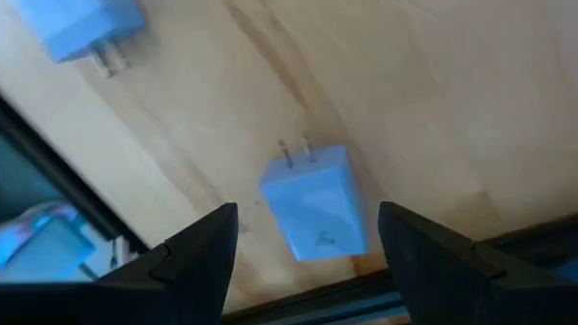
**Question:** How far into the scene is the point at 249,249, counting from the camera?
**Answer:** The point at 249,249 appears at a camera distance of 22.5 centimetres.

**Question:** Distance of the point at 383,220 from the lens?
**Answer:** Seen from the camera, the point at 383,220 lies at a depth of 10.5 centimetres.

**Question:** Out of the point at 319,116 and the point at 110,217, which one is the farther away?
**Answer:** Of the point at 319,116 and the point at 110,217, the more remote from the camera is the point at 110,217.

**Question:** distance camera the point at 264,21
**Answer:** The estimated depth of the point at 264,21 from the camera is 15.0 centimetres.

